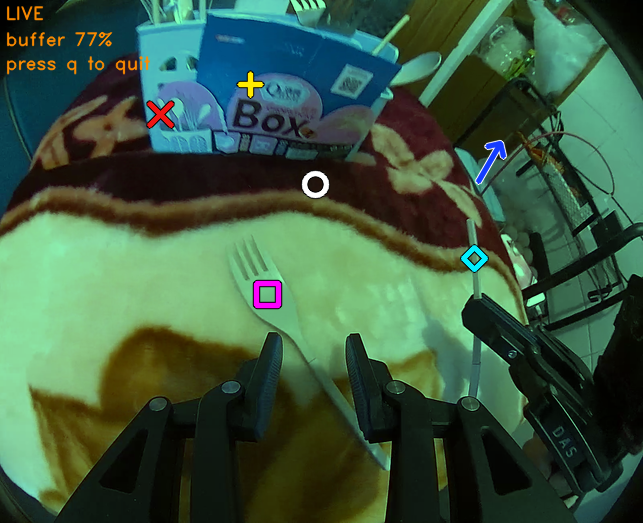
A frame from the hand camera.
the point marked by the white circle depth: 18.2 centimeters.
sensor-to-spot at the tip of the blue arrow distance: 47.9 centimeters.
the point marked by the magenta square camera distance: 13.6 centimeters.
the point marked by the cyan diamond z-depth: 12.5 centimeters.
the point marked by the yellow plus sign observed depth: 11.3 centimeters.
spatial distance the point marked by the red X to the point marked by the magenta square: 14.9 centimeters.
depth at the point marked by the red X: 12.2 centimeters.
